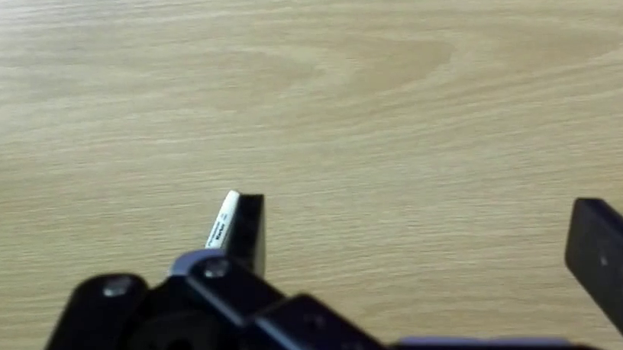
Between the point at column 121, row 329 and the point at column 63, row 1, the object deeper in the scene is the point at column 63, row 1.
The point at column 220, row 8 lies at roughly 43.0 cm from the camera.
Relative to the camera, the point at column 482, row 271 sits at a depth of 46.3 cm.
